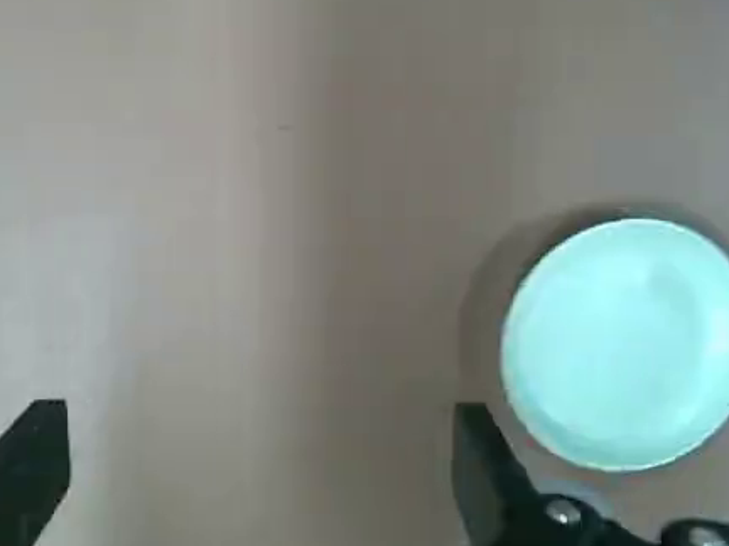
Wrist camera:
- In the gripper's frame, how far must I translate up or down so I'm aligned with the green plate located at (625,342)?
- 0.106 metres down
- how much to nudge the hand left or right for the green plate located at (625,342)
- 0.257 metres to the right
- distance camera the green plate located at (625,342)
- 0.510 metres
